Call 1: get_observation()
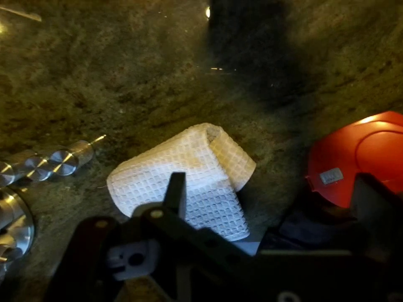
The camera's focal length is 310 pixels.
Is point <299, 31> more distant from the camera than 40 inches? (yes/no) No
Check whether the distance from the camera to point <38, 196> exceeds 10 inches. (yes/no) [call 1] Yes
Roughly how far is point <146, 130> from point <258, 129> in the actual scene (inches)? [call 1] Around 8.6 inches, point to point.
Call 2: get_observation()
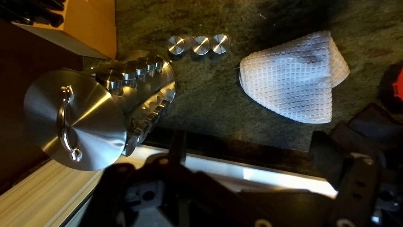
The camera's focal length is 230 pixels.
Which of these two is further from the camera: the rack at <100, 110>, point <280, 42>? Point <280, 42>, by depth.
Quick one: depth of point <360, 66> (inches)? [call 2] Roughly 23.6 inches from the viewpoint.
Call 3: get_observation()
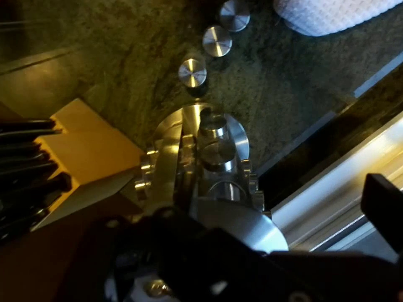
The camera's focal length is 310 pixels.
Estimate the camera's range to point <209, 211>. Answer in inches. Roughly 11.7 inches.
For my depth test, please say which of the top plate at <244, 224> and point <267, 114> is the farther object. My answer is point <267, 114>.
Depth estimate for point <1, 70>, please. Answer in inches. 22.7 inches from the camera.
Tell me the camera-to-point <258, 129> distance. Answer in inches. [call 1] Estimated at 23.4 inches.
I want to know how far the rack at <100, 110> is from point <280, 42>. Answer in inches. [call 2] I get 18.7 inches.
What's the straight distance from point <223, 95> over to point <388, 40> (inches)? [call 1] About 12.4 inches.
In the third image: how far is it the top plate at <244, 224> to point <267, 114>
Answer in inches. It's about 13.9 inches.
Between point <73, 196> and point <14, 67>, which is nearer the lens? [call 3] Point <73, 196>, I think.
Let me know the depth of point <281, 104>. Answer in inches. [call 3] 23.6 inches, roughly.
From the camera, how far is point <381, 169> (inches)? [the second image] I'd estimate 4.4 inches.
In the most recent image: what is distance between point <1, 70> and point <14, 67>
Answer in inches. About 0.9 inches apart.
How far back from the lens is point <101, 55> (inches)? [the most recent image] 22.2 inches, roughly.
